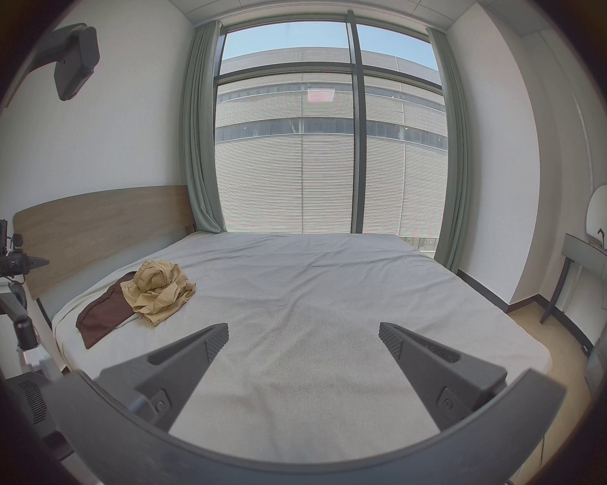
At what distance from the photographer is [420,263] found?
817mm

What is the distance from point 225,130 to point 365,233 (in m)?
1.675

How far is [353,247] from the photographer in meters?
1.083

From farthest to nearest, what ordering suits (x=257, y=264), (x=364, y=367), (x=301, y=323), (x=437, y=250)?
(x=437, y=250), (x=257, y=264), (x=301, y=323), (x=364, y=367)

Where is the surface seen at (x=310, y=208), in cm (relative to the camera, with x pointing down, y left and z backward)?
(-32.4, -6.7, -153.2)

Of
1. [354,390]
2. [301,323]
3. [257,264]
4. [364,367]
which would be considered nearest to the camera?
[354,390]

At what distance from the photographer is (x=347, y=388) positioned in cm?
25.7

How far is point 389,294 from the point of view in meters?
0.558

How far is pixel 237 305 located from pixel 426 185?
1.801 metres

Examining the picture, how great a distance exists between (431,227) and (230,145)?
7.076ft

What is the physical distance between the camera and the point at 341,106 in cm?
125.6

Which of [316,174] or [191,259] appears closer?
[191,259]

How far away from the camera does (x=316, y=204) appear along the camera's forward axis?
1521mm

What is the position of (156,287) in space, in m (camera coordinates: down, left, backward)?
(0.167, 0.550, -0.477)

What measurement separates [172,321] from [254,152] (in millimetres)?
1469

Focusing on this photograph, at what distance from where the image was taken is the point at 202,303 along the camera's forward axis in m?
0.511

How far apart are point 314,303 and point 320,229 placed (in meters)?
1.113

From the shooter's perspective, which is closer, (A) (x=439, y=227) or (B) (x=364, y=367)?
(B) (x=364, y=367)

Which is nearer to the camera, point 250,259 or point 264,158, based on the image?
point 250,259

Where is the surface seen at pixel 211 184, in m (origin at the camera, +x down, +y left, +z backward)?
(-0.536, 0.844, -1.333)

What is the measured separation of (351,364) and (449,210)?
1674 mm

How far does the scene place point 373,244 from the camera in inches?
44.25

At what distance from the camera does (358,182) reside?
4.393 ft
